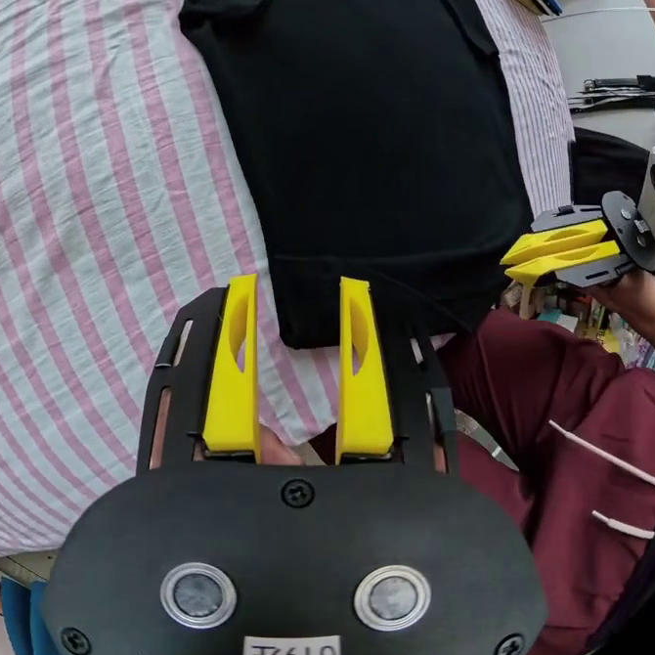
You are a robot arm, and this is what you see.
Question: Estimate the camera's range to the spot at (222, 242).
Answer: About 0.198 meters

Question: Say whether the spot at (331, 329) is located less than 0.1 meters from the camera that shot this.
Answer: Nope

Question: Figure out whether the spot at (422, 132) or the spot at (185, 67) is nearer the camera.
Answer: The spot at (185, 67)

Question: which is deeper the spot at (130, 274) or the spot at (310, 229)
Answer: The spot at (310, 229)

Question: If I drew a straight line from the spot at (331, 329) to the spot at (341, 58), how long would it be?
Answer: About 0.266 meters

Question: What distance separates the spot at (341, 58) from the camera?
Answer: About 0.175 meters

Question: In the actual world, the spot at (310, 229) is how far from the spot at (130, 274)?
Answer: About 0.153 meters

